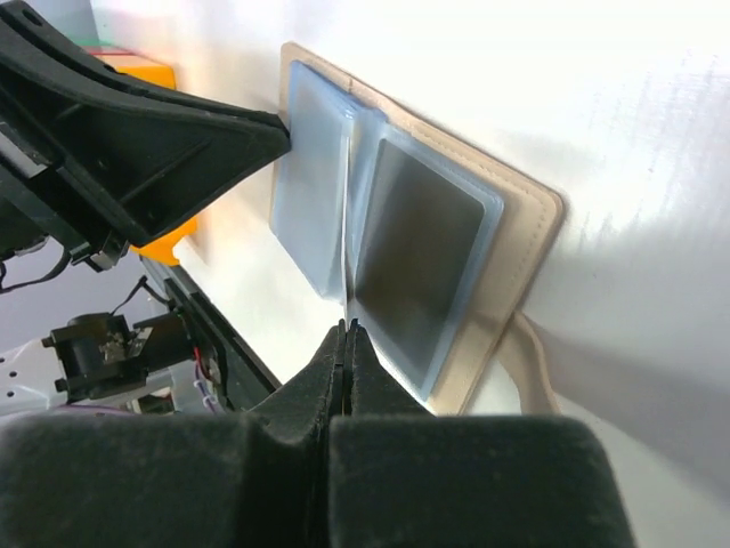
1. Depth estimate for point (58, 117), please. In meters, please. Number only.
0.173
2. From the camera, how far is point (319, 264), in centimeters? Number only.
21.6
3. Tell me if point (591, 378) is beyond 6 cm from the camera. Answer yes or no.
Yes
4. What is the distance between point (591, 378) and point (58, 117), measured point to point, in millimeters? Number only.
212
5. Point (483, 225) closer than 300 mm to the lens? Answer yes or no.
Yes
